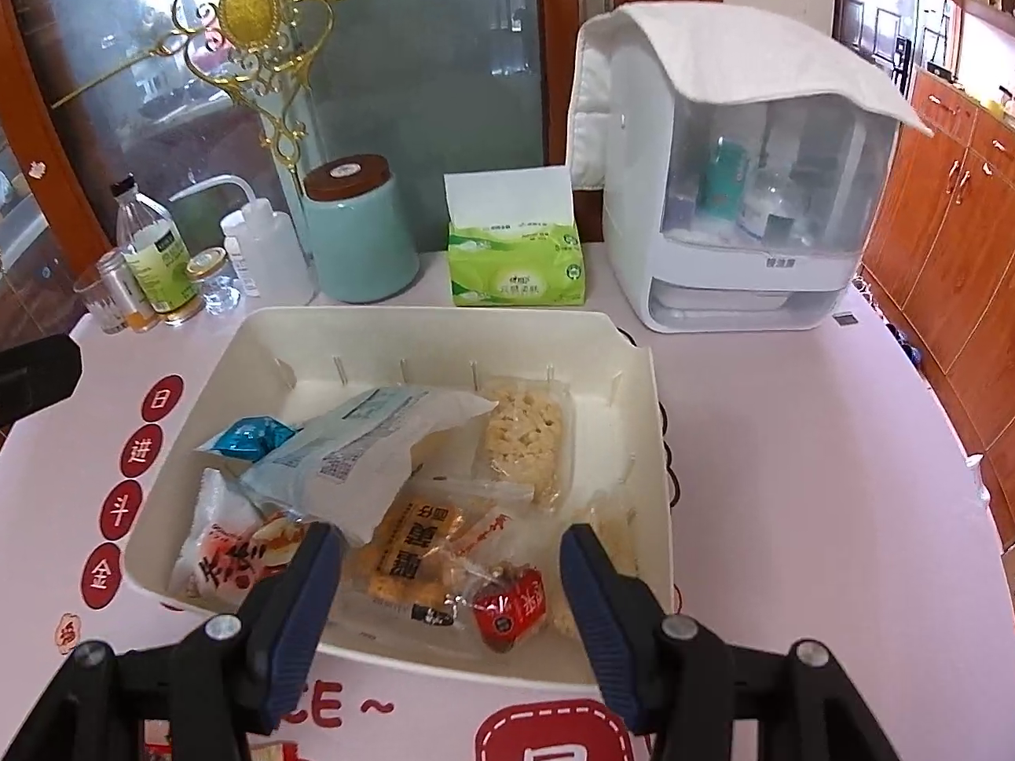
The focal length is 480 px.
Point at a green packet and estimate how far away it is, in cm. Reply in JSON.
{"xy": [528, 262], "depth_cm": 43.0}
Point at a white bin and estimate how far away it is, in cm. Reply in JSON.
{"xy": [292, 361], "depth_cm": 41.4}
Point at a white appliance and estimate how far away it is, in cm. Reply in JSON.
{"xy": [738, 138], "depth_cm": 27.8}
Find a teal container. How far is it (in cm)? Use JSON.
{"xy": [362, 248], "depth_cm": 44.9}
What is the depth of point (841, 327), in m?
0.410
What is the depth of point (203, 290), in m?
0.503
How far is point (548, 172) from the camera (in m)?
0.429
